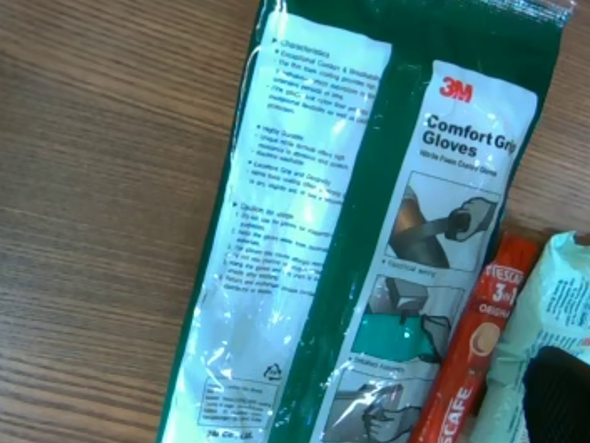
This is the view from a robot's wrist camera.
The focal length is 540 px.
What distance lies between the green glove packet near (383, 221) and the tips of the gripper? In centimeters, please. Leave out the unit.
15.2

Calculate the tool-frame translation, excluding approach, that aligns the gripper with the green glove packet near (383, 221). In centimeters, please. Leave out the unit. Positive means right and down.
(5.8, 4.3)

